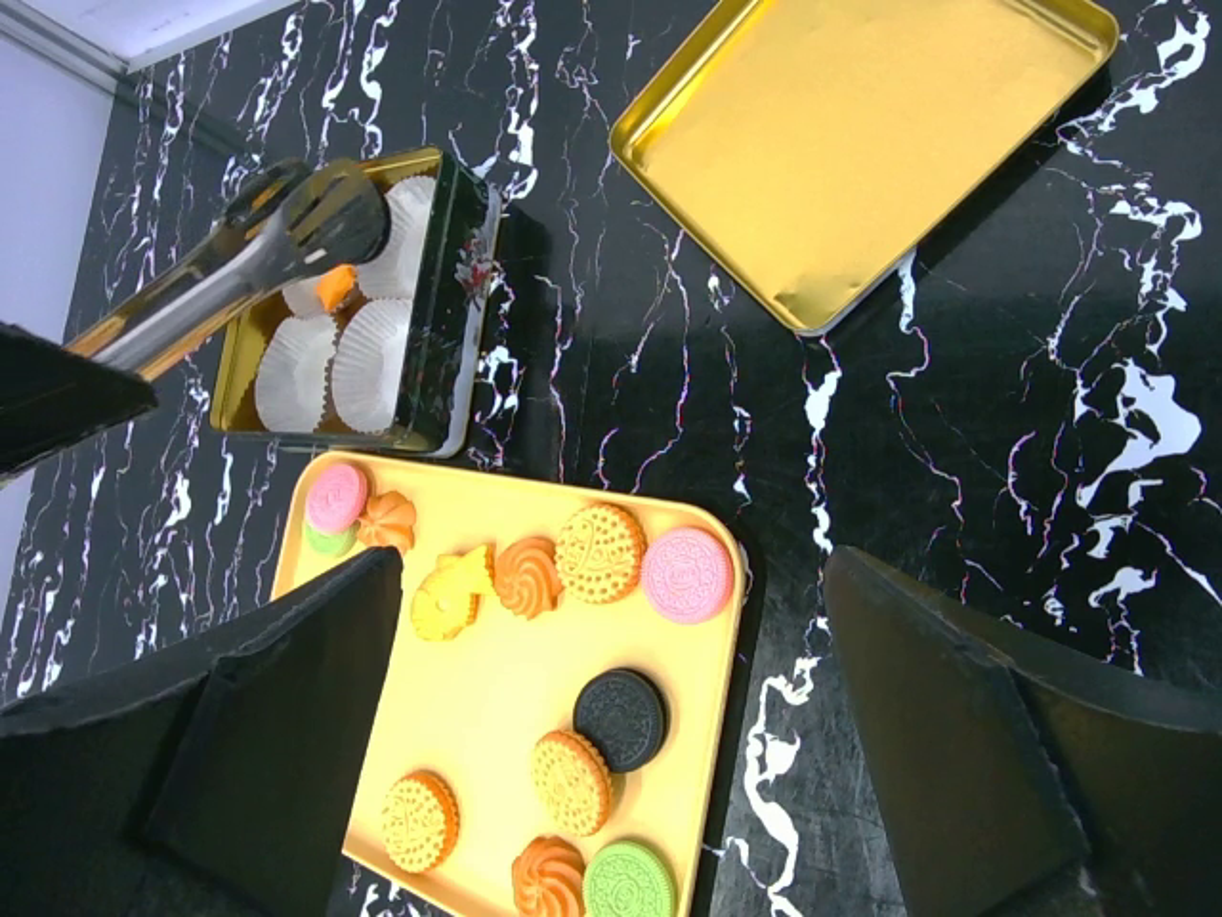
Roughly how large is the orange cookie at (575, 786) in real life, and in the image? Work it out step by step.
Real span: about 4.7 cm
Endpoints: (544, 736), (600, 826)
Span in pixels = sqrt((600 - 544)^2 + (826 - 736)^2) = 106 px
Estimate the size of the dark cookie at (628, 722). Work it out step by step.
Real span: about 4.4 cm
Endpoints: (591, 680), (656, 753)
Span in pixels = sqrt((656 - 591)^2 + (753 - 680)^2) = 98 px
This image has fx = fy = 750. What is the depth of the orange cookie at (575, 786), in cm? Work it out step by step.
Distance = focal length * real span / span in pixels = 750 * 4.7 / 106 = 33.3 cm
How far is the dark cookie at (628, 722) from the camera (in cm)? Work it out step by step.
Distance = focal length * real span / span in pixels = 750 * 4.4 / 98 = 33.7 cm
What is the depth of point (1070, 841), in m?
0.070
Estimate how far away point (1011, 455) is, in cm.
29.8
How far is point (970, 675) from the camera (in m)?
0.089
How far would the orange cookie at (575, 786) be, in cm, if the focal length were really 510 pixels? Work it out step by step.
Distance = focal length * real span / span in pixels = 510 * 4.7 / 106 = 22.6 cm
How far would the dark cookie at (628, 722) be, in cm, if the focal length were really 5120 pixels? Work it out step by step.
Distance = focal length * real span / span in pixels = 5120 * 4.4 / 98 = 229.9 cm
